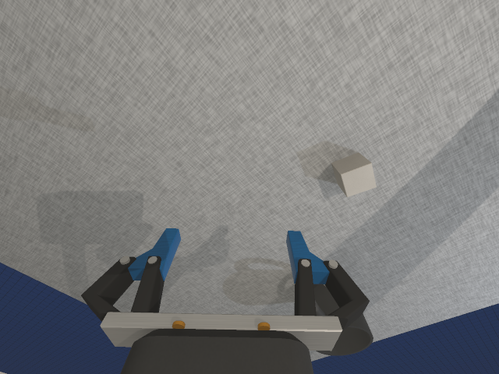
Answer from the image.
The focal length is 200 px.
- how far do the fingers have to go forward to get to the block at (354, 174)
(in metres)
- The block at (354, 174) is 0.075 metres ahead.
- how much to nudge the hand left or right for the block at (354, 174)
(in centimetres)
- Estimate: 11.2 centimetres right.
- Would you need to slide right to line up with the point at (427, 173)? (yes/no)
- yes
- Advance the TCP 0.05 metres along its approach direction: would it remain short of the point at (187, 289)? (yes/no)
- yes
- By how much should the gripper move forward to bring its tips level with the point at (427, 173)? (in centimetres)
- I'd say 10.2 centimetres.
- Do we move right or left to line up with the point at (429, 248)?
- The answer is right.
